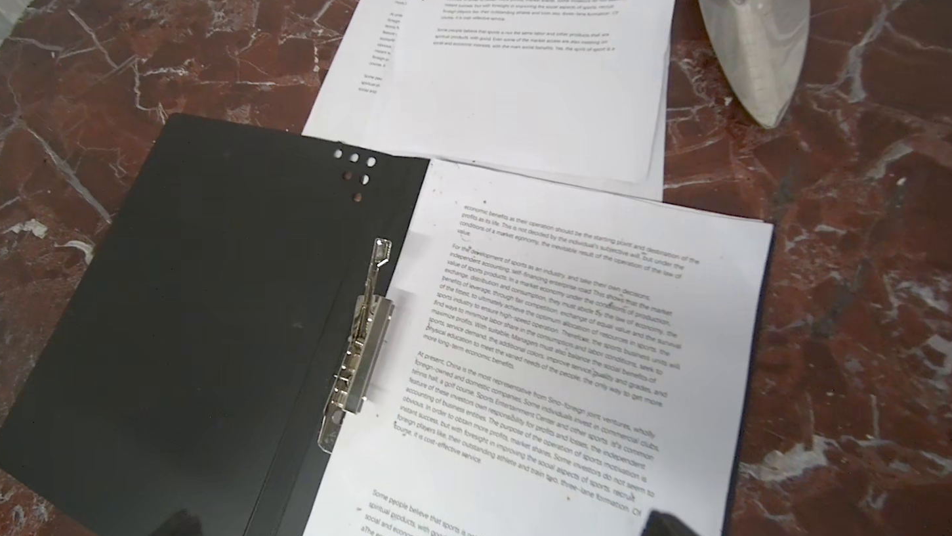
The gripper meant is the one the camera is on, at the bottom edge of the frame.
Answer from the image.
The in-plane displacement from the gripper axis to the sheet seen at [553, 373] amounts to 8cm right and 8cm down.
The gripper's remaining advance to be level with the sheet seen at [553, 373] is 15cm.
